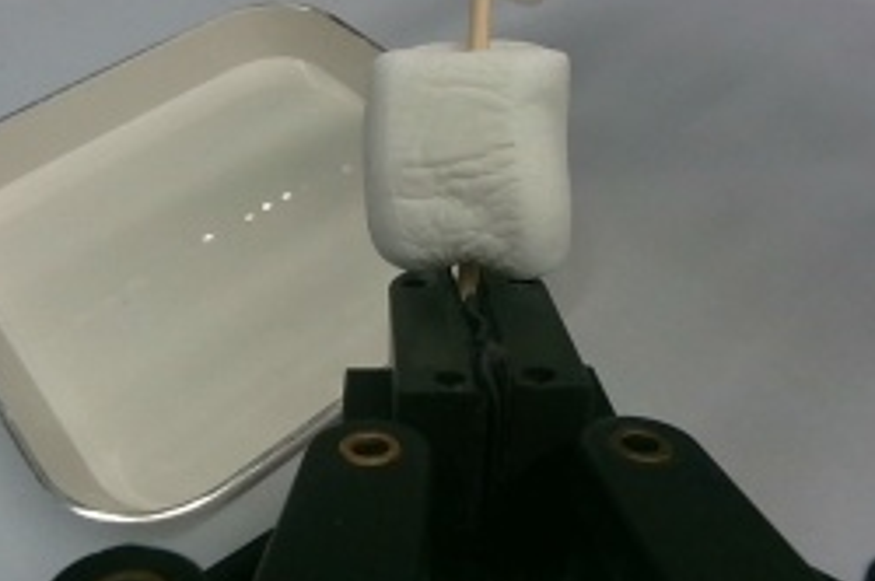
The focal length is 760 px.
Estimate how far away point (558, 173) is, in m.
0.102
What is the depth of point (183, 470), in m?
0.183
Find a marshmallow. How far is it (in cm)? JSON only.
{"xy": [467, 106], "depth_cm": 10.1}
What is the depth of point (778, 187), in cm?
22.9
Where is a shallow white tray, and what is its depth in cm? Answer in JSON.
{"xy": [134, 232], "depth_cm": 23.0}
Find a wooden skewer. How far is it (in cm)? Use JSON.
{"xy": [467, 274], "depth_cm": 10.6}
